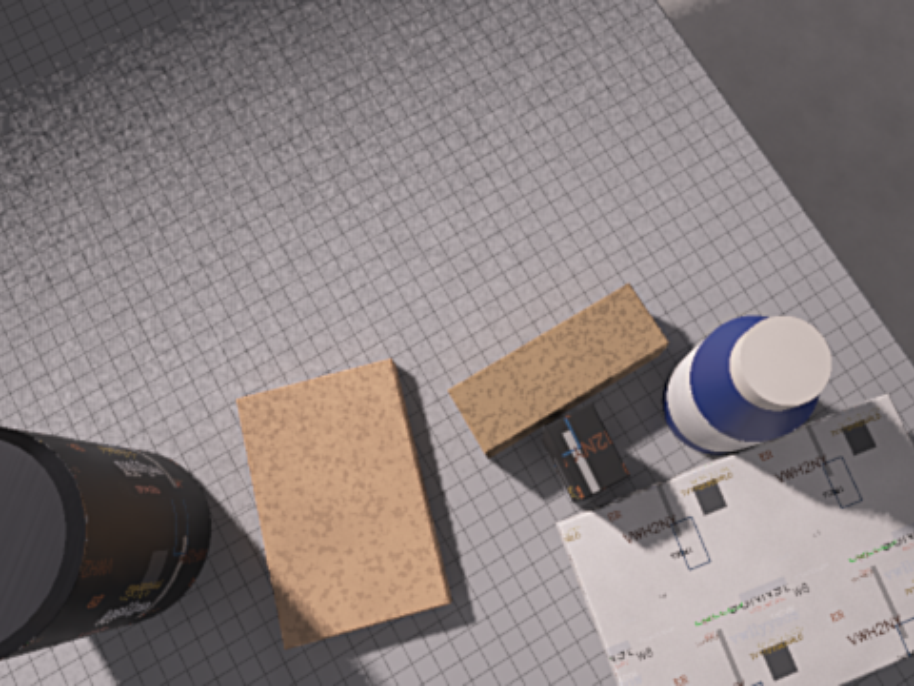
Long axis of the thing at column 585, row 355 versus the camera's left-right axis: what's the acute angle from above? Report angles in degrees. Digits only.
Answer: 30
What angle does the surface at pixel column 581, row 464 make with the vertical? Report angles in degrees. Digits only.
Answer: 90
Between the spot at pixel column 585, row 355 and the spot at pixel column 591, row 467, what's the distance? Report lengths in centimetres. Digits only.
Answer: 6.0
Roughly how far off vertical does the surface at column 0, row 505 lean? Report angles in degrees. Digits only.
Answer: 90
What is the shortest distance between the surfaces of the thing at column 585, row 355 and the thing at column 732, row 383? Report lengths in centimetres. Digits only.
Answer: 0.9
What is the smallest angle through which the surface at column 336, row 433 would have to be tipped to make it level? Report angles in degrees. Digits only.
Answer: 0
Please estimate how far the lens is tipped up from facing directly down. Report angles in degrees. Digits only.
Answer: 13
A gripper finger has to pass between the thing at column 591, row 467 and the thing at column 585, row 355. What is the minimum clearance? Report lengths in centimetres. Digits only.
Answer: 0.5
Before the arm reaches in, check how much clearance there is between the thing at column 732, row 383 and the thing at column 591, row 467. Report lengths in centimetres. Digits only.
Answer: 3.4
